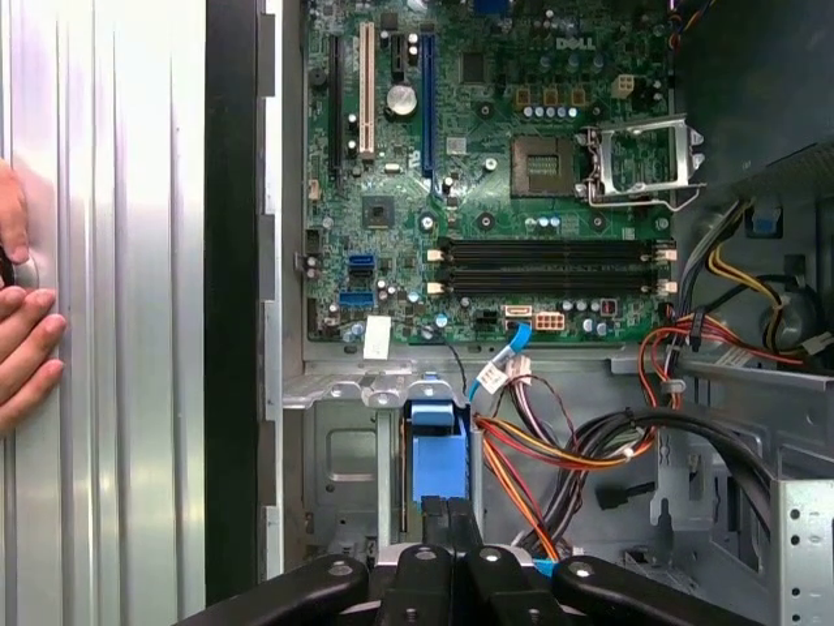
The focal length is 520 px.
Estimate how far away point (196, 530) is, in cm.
35.7
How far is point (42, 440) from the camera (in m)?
0.357
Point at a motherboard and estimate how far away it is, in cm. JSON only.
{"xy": [452, 222], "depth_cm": 34.1}
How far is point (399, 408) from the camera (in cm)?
20.4
